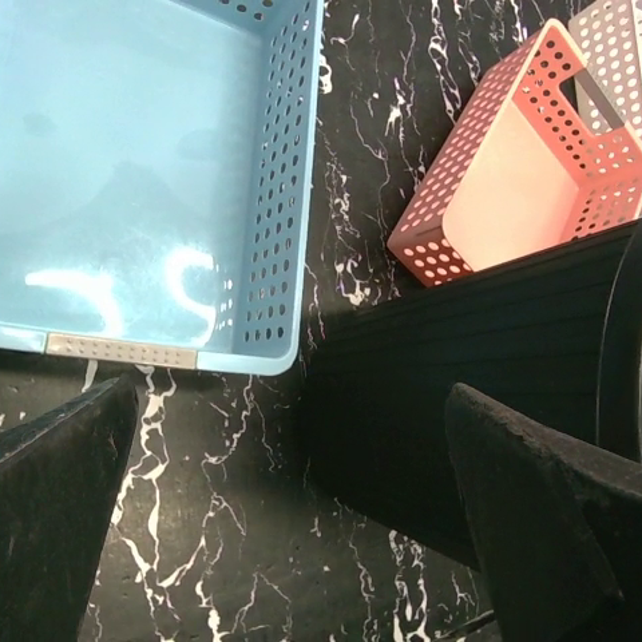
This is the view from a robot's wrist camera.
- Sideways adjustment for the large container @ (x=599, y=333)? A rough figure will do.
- right: 123 mm
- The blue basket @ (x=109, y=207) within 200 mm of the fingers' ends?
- no
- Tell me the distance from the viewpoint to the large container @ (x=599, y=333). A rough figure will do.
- 206 mm
